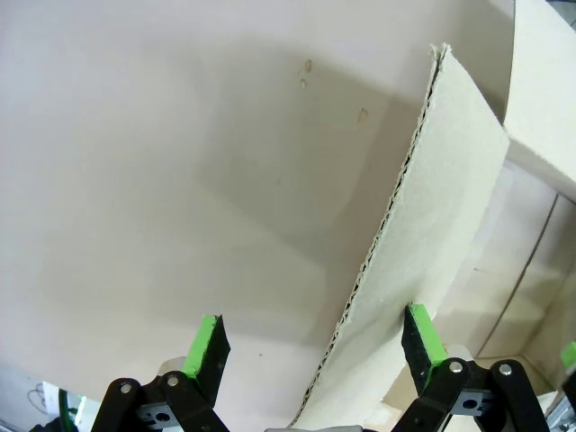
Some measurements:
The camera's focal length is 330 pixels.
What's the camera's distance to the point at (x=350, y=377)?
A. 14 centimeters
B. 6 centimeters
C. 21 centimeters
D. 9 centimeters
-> A
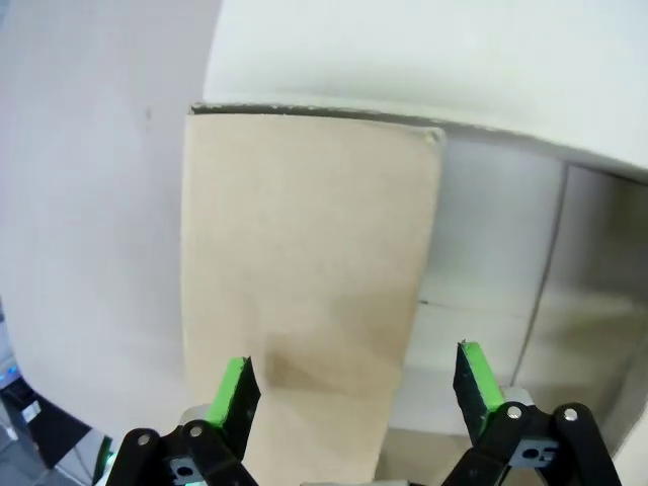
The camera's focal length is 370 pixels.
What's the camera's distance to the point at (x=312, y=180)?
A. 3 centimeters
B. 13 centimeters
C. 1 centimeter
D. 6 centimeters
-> B
